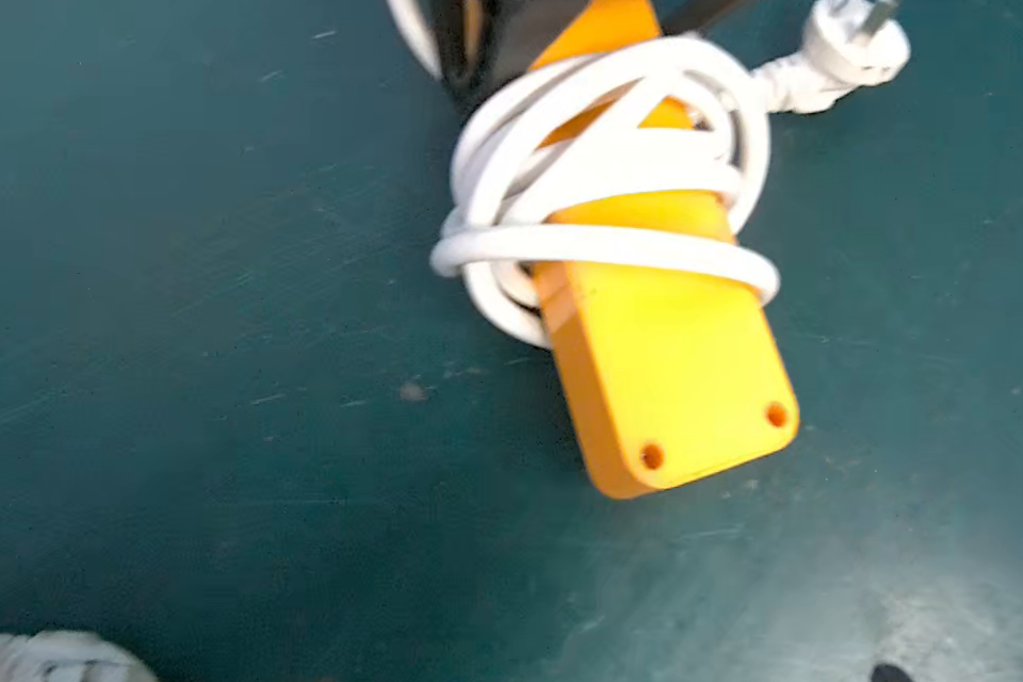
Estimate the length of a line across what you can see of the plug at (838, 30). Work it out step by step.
Real size ≈ 3.2 cm
Edge pixels: (818, 0), (873, 84)
Size in pixels = √((873 - 818)² + (84 - 0)²) = 100 px
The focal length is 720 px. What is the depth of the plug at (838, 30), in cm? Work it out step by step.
Distance from the camera = focal length · real size / size in pixels = 720 · 3.2 / 100 = 23.0 cm
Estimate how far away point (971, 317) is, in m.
0.237
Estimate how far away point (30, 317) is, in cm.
21.7
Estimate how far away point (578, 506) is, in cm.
21.1
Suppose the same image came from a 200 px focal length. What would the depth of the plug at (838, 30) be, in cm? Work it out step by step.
Distance from the camera = focal length · real size / size in pixels = 200 · 3.2 / 100 = 6.4 cm
